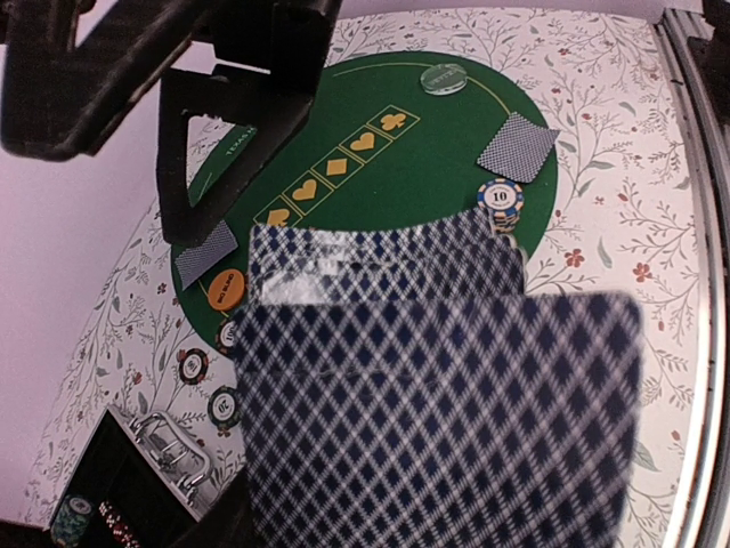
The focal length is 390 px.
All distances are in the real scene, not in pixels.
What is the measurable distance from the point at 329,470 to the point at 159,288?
46.6cm

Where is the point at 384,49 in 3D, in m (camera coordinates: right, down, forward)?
(0.036, -0.345, 0.547)

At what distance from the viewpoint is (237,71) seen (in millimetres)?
143

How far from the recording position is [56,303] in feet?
1.40

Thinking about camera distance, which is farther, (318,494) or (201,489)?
(201,489)

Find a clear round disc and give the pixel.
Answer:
(443, 78)

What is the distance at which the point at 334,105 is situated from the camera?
503mm

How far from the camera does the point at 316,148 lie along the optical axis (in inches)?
18.42

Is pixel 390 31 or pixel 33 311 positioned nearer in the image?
pixel 33 311

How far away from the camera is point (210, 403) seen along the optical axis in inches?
13.30

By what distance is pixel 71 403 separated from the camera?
0.41m

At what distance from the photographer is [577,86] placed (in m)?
0.39

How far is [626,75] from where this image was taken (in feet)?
1.23

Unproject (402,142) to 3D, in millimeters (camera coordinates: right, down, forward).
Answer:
(45, -144, 424)

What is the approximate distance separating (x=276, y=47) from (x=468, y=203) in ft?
0.89

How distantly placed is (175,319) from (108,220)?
218mm

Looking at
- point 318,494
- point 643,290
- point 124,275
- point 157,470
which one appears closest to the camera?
point 318,494

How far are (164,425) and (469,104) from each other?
0.49m
